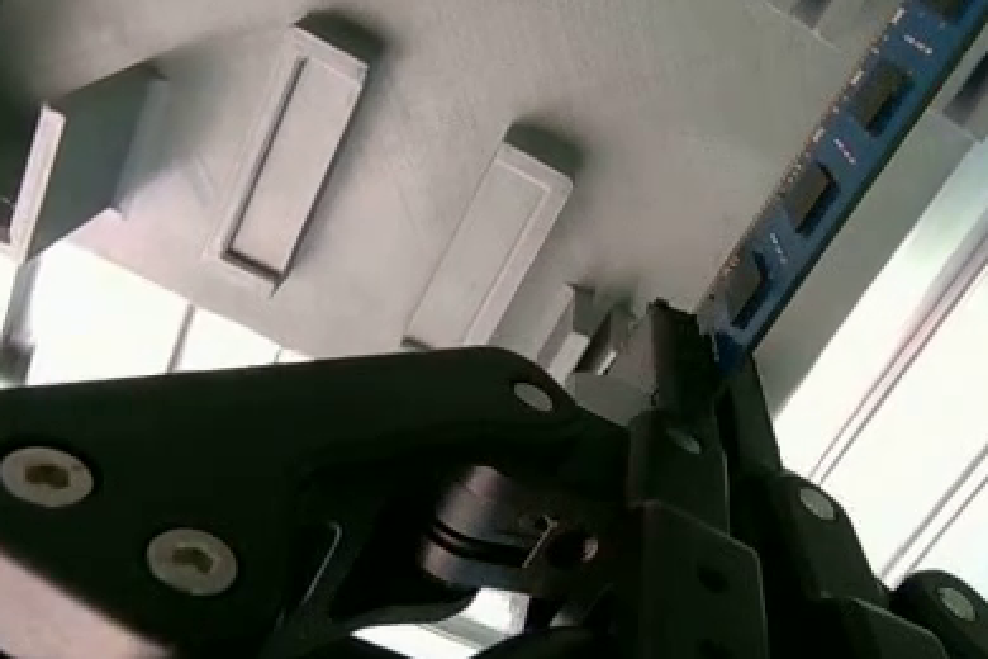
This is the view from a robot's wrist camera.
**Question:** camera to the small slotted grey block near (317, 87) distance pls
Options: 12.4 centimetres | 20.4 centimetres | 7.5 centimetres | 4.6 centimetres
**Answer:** 20.4 centimetres

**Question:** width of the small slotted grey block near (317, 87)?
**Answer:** 1.6 centimetres

